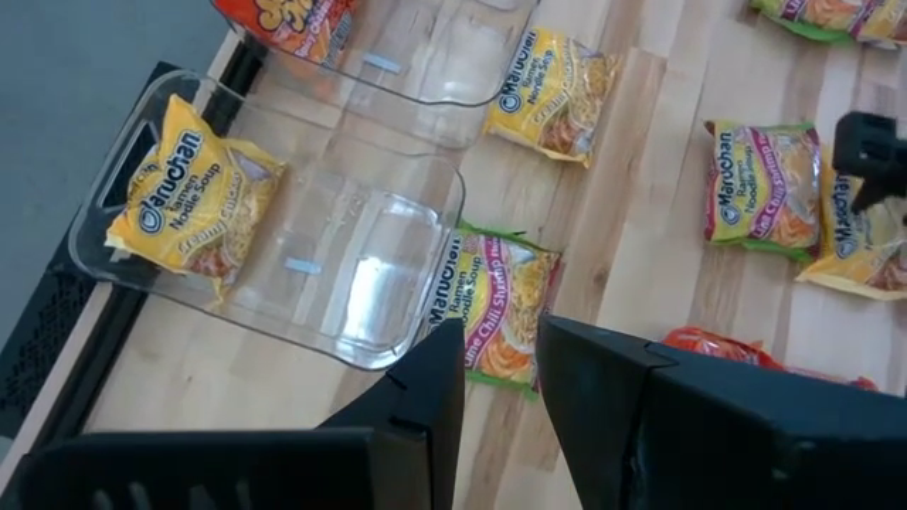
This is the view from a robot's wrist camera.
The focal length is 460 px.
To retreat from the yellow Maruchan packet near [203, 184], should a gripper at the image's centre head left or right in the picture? Right
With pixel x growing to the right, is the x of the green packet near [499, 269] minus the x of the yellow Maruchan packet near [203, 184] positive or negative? Positive
